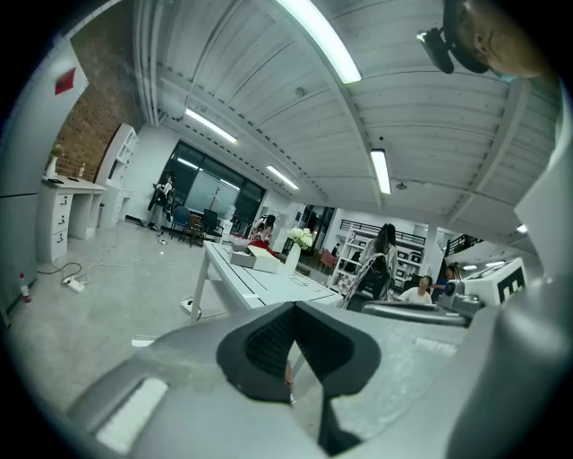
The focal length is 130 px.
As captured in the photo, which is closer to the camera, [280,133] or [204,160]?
[280,133]

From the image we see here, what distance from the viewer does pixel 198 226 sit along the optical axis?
10.192 feet

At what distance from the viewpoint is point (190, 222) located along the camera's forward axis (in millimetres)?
2943

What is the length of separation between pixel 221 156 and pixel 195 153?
2.653 ft

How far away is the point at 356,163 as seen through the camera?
92.56 inches

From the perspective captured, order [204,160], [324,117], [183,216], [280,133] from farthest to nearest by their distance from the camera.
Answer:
[204,160]
[183,216]
[280,133]
[324,117]

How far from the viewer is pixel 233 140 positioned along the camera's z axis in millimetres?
2379

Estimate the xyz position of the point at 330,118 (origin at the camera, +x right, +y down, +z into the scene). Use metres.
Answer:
(0.603, -1.689, 1.593)

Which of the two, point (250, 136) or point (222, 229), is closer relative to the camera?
point (250, 136)

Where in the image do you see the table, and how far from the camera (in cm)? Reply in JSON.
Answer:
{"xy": [268, 285], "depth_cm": 53.7}

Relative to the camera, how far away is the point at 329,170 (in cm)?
300.3

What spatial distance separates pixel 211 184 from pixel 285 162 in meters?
2.471

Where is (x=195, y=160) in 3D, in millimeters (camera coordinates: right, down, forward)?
(-2834, -2211, 3290)

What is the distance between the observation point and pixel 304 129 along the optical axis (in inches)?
79.22

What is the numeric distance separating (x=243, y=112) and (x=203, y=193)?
2716mm

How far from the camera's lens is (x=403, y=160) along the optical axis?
169.0 centimetres

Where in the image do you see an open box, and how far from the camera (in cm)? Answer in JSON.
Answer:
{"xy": [251, 259], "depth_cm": 65.2}

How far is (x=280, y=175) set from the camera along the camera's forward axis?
11.184 ft

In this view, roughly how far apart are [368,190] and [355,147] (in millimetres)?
1468
